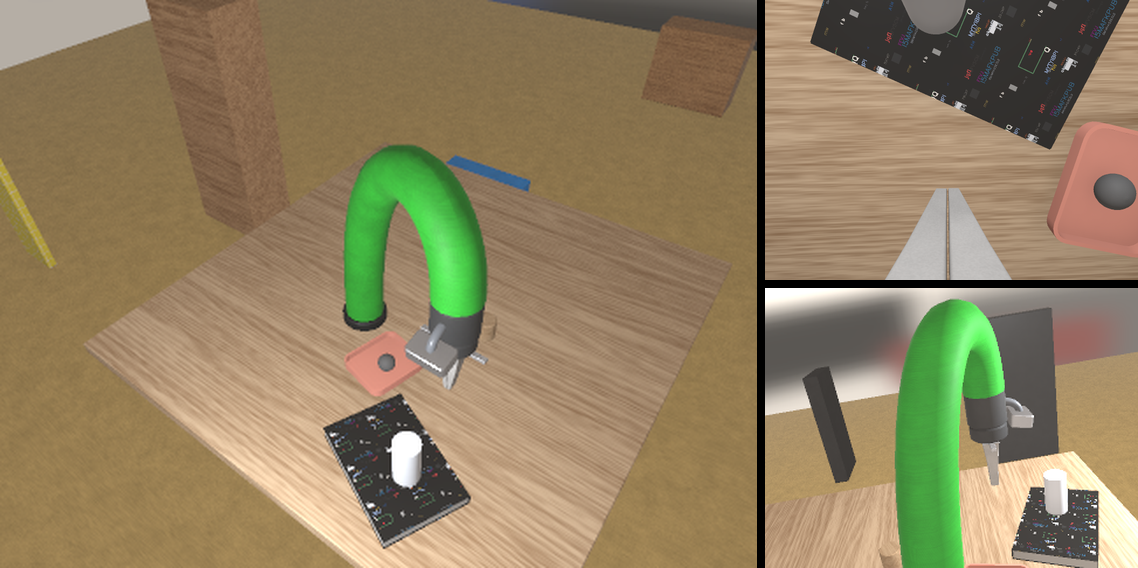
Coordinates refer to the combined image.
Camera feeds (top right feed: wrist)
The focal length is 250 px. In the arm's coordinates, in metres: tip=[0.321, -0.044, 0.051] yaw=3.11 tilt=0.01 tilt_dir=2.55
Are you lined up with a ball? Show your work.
Ball: pixel (1114, 191)
Spot straight below the gripper: (945, 151)
Gap right in the image ≈ 0.147 m
Gap up in the image ≈ -0.029 m
Image right, in the arm's axes = (cos(yaw), sin(yaw)) = (cos(3.11), sin(3.11)) = (-1.000, 0.032)
Image up, in the arm's axes = (-sin(yaw), cos(yaw)) = (-0.032, -1.000)
Move = gap right × image right + gap up × image up = 0.147 × (-1.000, 0.032) + (-0.029) × (-0.032, -1.000) = (-0.146, 0.034) m
Goal = tip + move = (0.321, -0.044) + (-0.146, 0.034) = (0.175, -0.010) m
Distance to move = √((-0.146)² + 0.034²) = 0.150 m
Lined up (within 0.02 m)? 0.150 ≥ 0.02, so no
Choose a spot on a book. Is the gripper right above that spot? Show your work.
Book: pixel (982, 55)
Spot straight below the gripper: (945, 151)
Gap right in the image ≈ 0.030 m
Gap up in the image ≈ 0.085 m
Image right, in the arm's axes = (cos(yaw), sin(yaw)) = (cos(3.11), sin(3.11)) = (-1.000, 0.032)
Image up, in the arm's axes = (-sin(yaw), cos(yaw)) = (-0.032, -1.000)
Move = gap right × image right + gap up × image up = 0.030 × (-1.000, 0.032) + 0.085 × (-0.032, -1.000) = (-0.033, -0.084) m
Goal = tip + move = (0.321, -0.044) + (-0.033, -0.084) = (0.288, -0.128) m
Distance to move = √((-0.033)² + (-0.084)²) = 0.090 m
Lined up (within 0.02 m)? 0.090 ≥ 0.02, so no
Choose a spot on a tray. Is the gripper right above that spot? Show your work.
Tray: pixel (1130, 160)
Spot straight below the gripper: (945, 151)
Gap right in the image ≈ 0.180 m
Gap up in the image ≈ -0.010 m
Image right, in the arm's axes = (cos(yaw), sin(yaw)) = (cos(3.11), sin(3.11)) = (-1.000, 0.032)
Image up, in the arm's axes = (-sin(yaw), cos(yaw)) = (-0.032, -1.000)
Move = gap right × image right + gap up × image up = 0.180 × (-1.000, 0.032) + (-0.010) × (-0.032, -1.000) = (-0.180, 0.016) m
Goal = tip + move = (0.321, -0.044) + (-0.180, 0.016) = (0.141, -0.028) m
Distance to move = √((-0.180)² + 0.016²) = 0.181 m
Lined up (within 0.02 m)? 0.181 ≥ 0.02, so no
